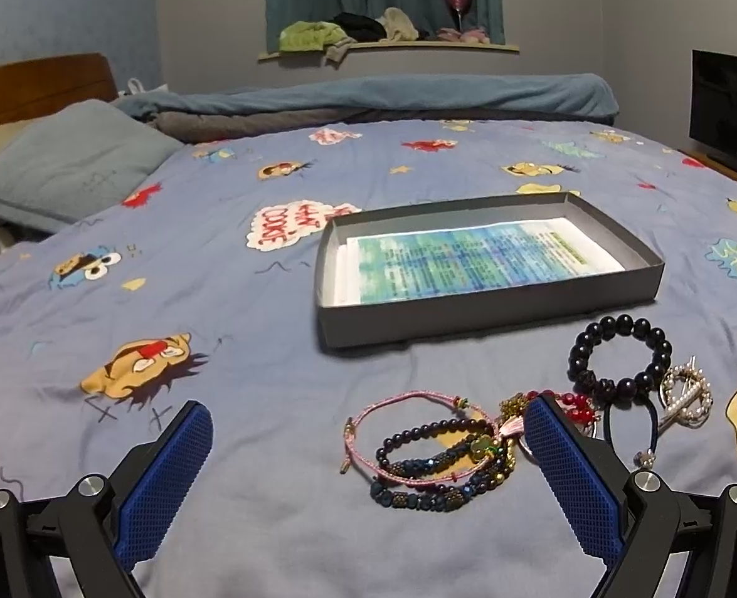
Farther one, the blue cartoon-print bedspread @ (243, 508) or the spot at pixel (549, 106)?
It's the spot at pixel (549, 106).

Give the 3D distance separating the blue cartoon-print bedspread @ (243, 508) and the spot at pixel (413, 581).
I'd say 9.5 centimeters.

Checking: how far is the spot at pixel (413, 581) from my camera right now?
14.4 centimeters from the camera.

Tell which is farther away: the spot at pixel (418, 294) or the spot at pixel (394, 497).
I'd go with the spot at pixel (418, 294).

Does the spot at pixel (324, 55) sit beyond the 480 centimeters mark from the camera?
no

